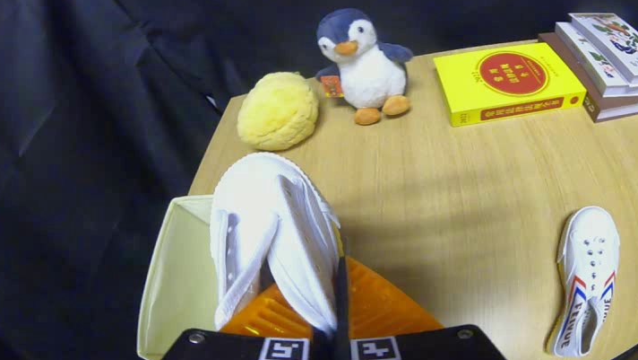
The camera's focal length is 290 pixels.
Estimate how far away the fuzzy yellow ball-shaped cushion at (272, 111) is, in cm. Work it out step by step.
Real size ≈ 15.2 cm
Edge pixels: (238, 109), (318, 114)
Size in the image = √((318 − 238)² + (114 − 109)²) = 80 px
Depth = focal length × real size / size in the image = 290 × 15.2 / 80 = 55.1 cm
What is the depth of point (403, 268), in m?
0.346
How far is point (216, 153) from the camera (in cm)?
68.0
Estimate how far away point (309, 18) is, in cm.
73.1
